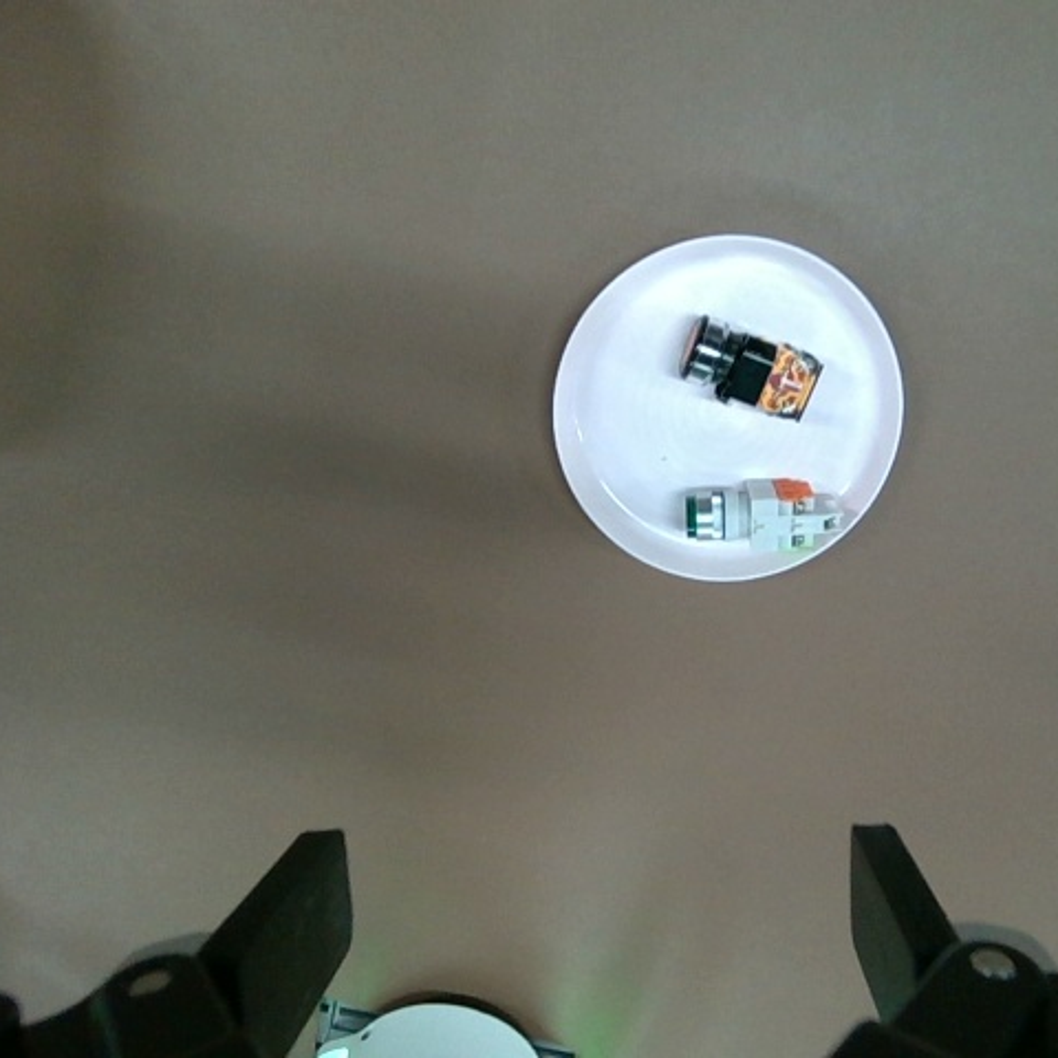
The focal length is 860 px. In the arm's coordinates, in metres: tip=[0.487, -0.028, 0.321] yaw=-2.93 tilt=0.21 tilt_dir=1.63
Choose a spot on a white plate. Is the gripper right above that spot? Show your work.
White plate: at (642, 435)
Going straight down, the gripper lands at: (648, 453)
Offset right in the picture ~ -0.003 m
Offset up in the picture ~ 0.010 m
Picture right, in the arm's axes = (cos(yaw), sin(yaw)) = (cos(-2.93), sin(-2.93)) = (-0.978, -0.210)
Picture up, in the arm's axes = (-sin(yaw), cos(yaw)) = (0.210, -0.978)
Move = offset right * picture right + offset up * picture up = -0.003 * (-0.978, -0.210) + 0.010 * (0.210, -0.978) = (0.005, -0.009) m
New position = tip + move = (0.487, -0.028) + (0.005, -0.009) = (0.492, -0.037) m
Distance to move = sqrt(0.005**2 + (-0.009)**2) = 0.010 m
Lined up (within 0.02 m)? 0.010 < 0.02, so yes
